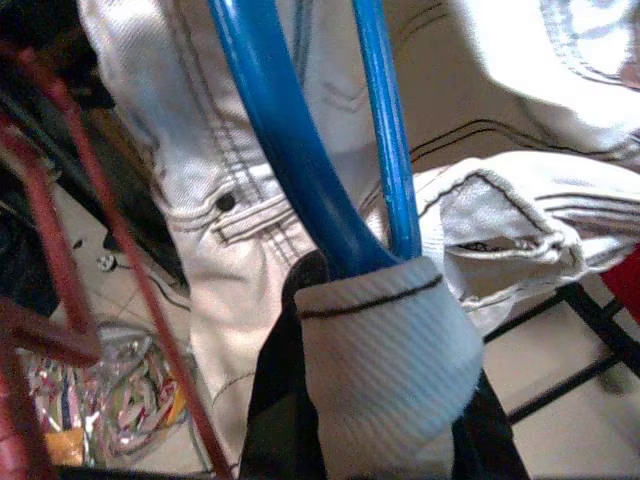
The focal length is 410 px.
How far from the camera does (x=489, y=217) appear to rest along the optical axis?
0.089 m

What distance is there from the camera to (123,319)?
1028 millimetres

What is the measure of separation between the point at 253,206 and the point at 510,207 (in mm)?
71

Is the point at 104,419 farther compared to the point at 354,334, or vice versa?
the point at 104,419

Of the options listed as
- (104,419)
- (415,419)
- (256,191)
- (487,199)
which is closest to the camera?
(415,419)

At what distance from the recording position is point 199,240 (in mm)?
128

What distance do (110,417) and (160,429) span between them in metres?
0.101

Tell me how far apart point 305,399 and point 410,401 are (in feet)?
0.058

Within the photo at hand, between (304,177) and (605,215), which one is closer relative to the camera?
(304,177)

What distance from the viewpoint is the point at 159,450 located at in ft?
2.860

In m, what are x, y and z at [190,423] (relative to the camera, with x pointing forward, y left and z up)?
(0.891, 0.288, -0.403)

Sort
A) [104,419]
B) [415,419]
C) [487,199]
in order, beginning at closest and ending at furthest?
1. [415,419]
2. [487,199]
3. [104,419]

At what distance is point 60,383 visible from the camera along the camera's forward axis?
80.5 cm

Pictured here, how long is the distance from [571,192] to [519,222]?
20mm

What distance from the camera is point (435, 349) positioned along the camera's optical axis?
0.056 m

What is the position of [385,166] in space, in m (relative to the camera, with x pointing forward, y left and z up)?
(0.069, -0.011, 0.012)

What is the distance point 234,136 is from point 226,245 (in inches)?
1.30

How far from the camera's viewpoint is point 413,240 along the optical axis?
0.220ft

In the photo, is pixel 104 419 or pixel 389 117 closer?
pixel 389 117

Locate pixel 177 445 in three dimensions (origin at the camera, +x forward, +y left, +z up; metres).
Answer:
(0.870, 0.309, -0.441)

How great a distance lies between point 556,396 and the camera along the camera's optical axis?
0.811 meters

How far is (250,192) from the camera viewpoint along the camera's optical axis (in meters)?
0.123
